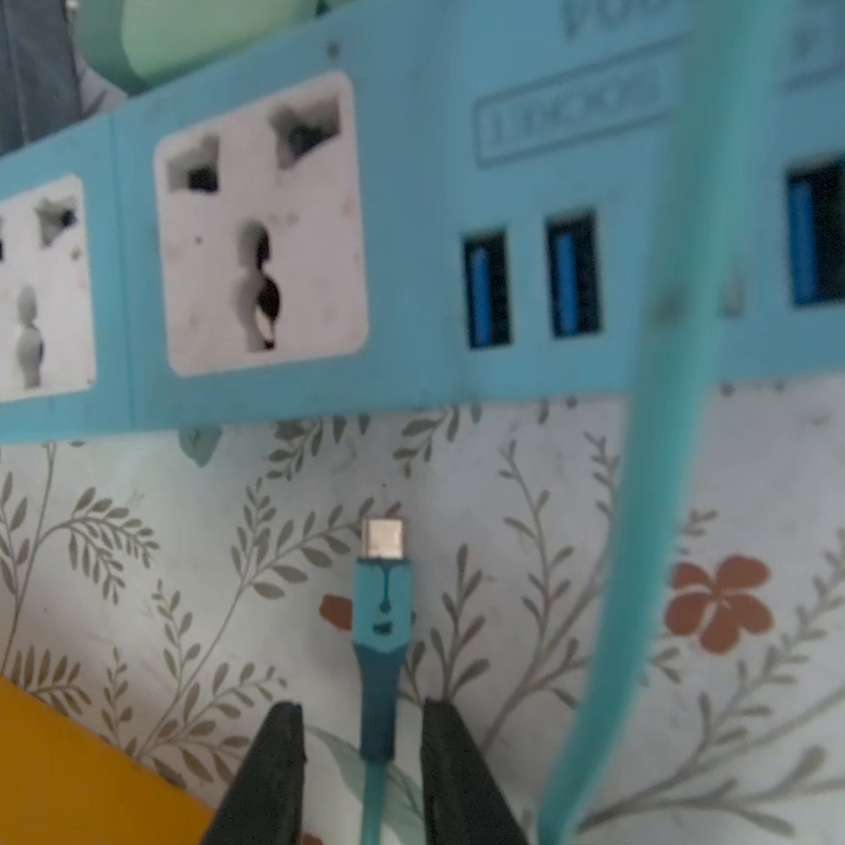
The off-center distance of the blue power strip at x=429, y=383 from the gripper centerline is 8 mm to the right.
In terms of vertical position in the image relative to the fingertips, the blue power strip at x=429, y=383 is further up.
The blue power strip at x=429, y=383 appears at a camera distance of 65 mm.
